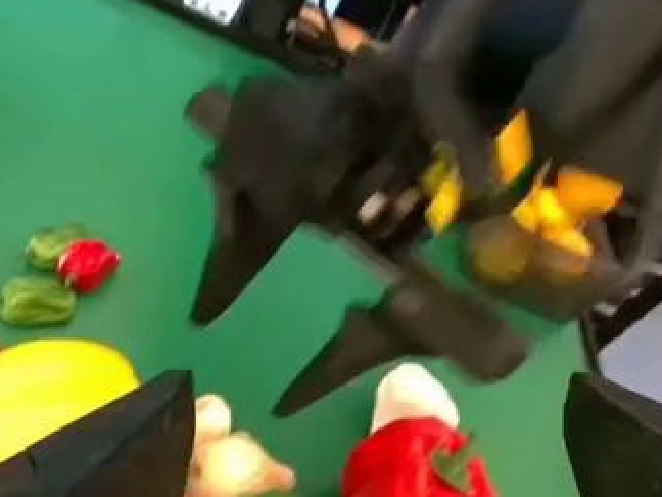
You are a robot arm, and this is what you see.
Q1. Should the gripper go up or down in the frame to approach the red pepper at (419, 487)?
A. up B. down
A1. B

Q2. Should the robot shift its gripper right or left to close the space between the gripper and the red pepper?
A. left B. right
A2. B

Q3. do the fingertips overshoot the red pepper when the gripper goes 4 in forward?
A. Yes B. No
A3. B

